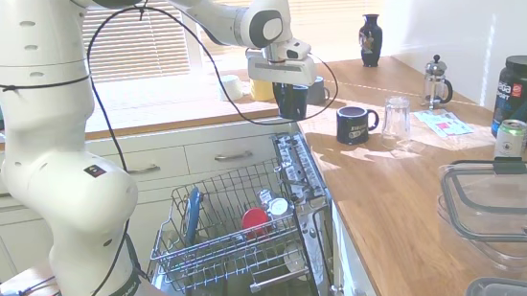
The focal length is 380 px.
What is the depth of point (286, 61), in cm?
98.1
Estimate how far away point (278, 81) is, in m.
1.040
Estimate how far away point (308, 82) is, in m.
0.997
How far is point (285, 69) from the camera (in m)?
1.011
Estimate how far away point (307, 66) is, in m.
0.970
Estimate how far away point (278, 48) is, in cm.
95.9
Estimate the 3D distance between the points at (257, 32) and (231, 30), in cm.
6.7
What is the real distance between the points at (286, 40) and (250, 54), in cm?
13.2
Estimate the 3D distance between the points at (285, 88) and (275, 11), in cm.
22.9
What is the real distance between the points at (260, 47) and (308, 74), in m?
0.156
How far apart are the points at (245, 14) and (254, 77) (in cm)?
23.7
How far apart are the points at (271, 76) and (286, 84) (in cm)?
4.6
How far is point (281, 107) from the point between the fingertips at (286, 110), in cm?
2.0
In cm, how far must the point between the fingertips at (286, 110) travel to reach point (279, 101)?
3.9
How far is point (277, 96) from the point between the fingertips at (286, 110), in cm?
5.4
